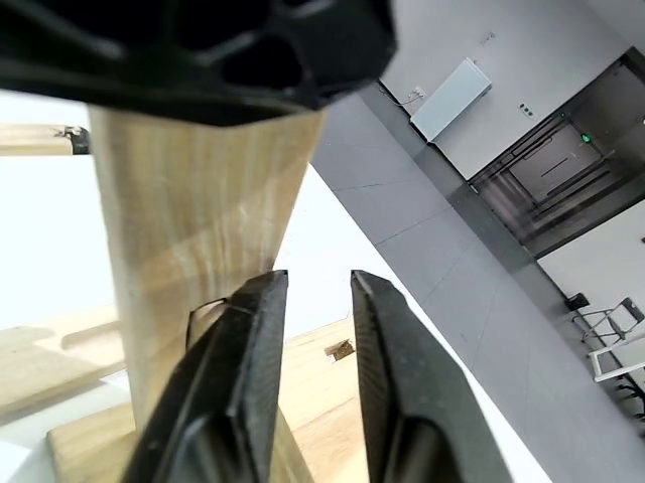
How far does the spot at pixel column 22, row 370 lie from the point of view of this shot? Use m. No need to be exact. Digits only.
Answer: 0.14
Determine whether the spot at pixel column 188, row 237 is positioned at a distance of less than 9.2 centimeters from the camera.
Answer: yes
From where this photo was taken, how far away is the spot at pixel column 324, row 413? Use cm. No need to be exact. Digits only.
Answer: 20
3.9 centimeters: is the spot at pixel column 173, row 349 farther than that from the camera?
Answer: yes
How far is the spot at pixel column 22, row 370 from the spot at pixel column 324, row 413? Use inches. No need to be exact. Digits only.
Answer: 6
